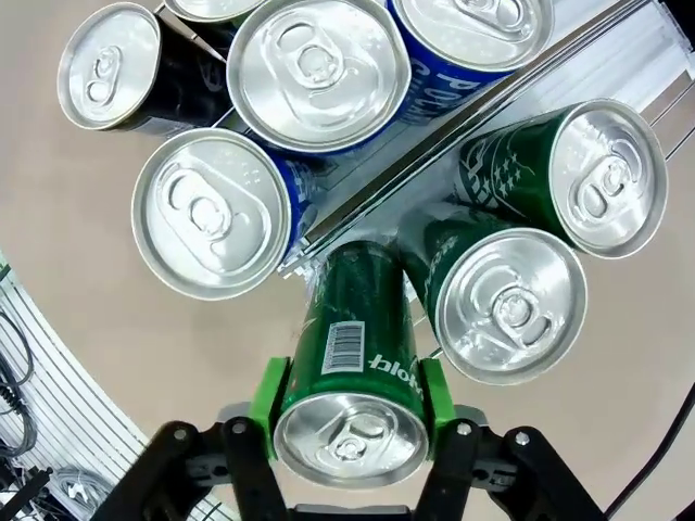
Quick one: depth of the surface at (616, 62)?
(1) 13 cm
(2) 21 cm
2
Length of the straight line joining the surface at (522, 21) and the surface at (616, 62)?
(1) 11 cm
(2) 6 cm
(3) 20 cm
3
Looking at this photo, what's the depth of the surface at (339, 79)?
(1) 21 cm
(2) 5 cm
(3) 10 cm
(4) 2 cm
3
For my depth test, please say which of the surface at (108, 115) and the surface at (667, 353) is the farther object.
(1) the surface at (108, 115)
(2) the surface at (667, 353)
2
